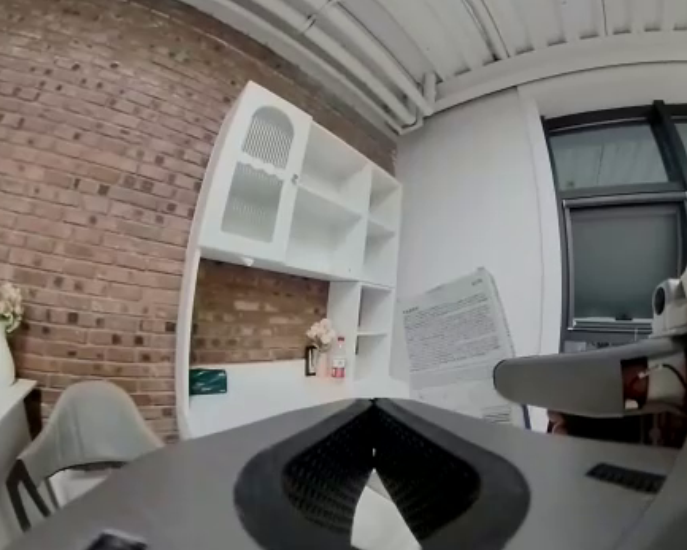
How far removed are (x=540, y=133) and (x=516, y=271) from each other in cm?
90.1

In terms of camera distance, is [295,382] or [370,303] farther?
[370,303]

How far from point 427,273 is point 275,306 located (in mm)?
965

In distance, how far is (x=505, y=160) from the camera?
122.7 centimetres

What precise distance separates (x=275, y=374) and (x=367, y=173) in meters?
1.12

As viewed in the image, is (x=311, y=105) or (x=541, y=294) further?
(x=311, y=105)

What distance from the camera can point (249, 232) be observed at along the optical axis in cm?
81.3

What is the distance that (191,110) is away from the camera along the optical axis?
87.0 cm

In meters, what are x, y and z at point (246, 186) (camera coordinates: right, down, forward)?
(-0.361, -0.325, 0.834)

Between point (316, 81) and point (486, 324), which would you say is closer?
point (486, 324)

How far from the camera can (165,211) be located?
850 mm

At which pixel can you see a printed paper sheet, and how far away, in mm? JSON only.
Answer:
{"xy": [456, 333], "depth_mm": 169}

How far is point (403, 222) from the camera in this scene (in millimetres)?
1721

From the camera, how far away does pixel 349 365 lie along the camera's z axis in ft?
3.63

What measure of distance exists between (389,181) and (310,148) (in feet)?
1.67

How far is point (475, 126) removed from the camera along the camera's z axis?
140.8cm

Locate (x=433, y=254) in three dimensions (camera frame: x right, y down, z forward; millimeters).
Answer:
(595, -138, 1499)

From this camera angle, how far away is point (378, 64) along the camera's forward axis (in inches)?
44.27

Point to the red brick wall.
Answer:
(37, 154)
